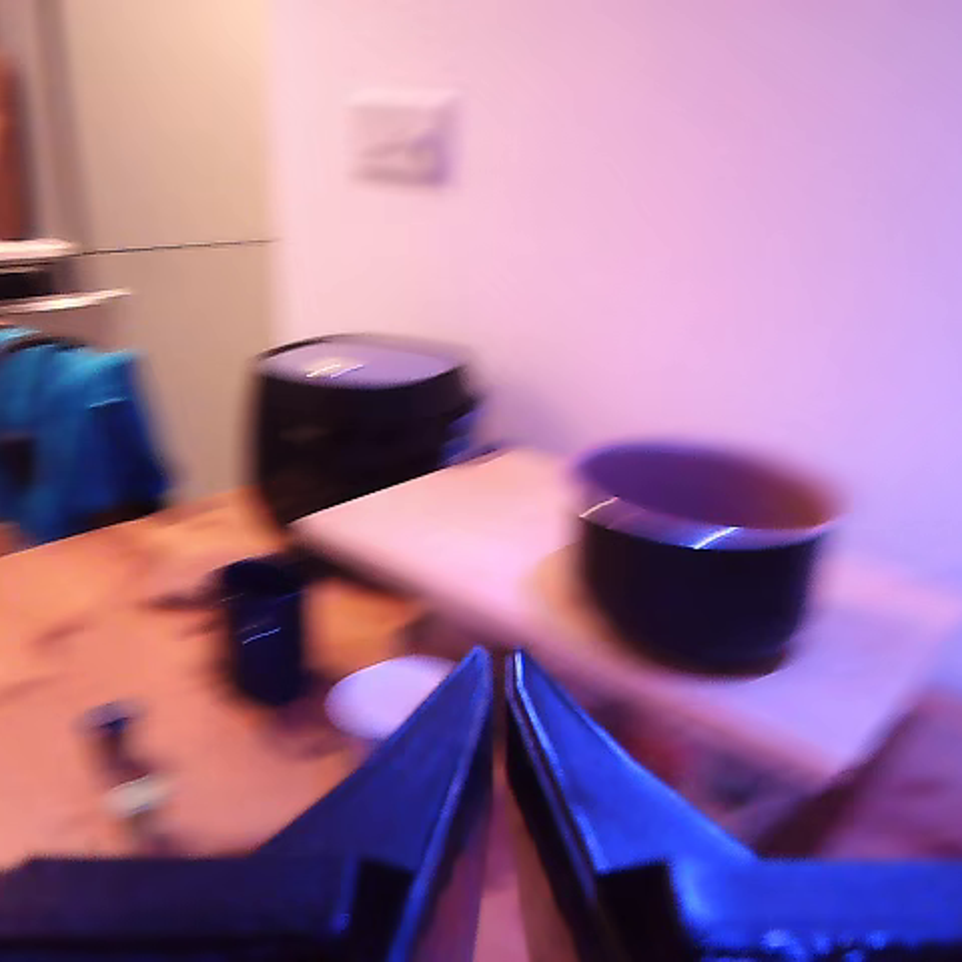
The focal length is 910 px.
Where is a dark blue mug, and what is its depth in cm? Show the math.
Location: (261, 590)
Opposite edges: (260, 558), (264, 702)
Size in pixels = √((264 - 260)² + (702 - 558)²) = 144 px
Physical size ≈ 11.9 cm
Distance = focal length × physical size / size in pixels = 910 × 11.9 / 144 = 75.2 cm
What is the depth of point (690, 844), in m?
0.080
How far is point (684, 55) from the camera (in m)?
0.811
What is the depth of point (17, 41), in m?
1.874
